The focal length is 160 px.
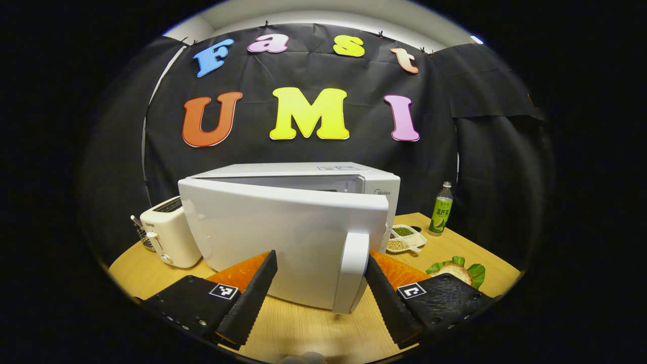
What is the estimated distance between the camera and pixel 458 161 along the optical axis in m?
0.634

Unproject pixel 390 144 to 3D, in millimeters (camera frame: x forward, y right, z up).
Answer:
(684, 320, 211)

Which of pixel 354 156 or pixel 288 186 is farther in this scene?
pixel 354 156

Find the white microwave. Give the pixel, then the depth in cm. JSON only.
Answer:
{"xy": [303, 174], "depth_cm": 26.5}

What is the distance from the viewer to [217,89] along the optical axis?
49.9 cm

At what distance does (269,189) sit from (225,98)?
2.229 feet

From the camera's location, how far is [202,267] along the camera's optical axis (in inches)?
10.45

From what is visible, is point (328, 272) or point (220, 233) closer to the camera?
point (328, 272)

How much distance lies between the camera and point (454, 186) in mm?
649

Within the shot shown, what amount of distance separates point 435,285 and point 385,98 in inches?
33.10

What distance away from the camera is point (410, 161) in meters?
0.694

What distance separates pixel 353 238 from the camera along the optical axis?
129mm

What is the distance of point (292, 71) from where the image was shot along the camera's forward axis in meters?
0.571

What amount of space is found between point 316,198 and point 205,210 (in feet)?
0.531

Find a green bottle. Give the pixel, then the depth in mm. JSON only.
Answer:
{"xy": [441, 210], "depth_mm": 397}

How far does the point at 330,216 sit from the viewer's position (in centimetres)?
13.5

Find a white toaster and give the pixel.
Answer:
(169, 232)

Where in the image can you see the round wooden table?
[303,328]

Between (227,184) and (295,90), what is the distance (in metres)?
0.633

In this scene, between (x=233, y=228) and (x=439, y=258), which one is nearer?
(x=233, y=228)

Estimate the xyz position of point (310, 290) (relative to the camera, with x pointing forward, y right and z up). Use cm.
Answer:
(17.5, -1.7, -16.4)
